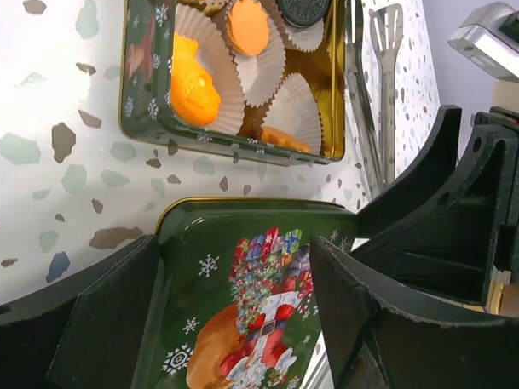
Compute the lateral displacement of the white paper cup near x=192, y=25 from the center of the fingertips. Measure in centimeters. From here, 2.9 centimeters left.
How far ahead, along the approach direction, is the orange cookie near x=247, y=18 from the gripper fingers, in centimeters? 17.3 centimeters from the fingertips.
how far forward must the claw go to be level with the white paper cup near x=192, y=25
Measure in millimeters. Roughly 137 millimeters.
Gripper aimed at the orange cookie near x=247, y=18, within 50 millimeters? yes
